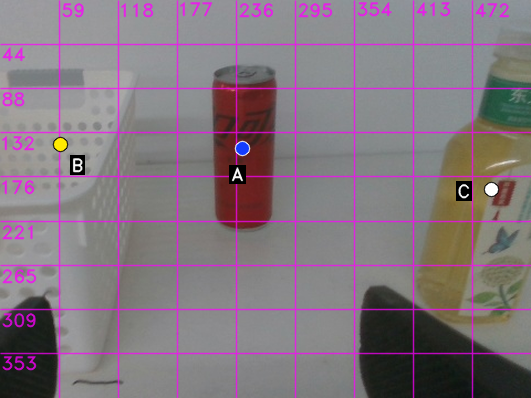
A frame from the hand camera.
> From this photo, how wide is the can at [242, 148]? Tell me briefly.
Close to 0.053m.
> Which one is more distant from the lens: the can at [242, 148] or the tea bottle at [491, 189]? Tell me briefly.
The can is deeper.
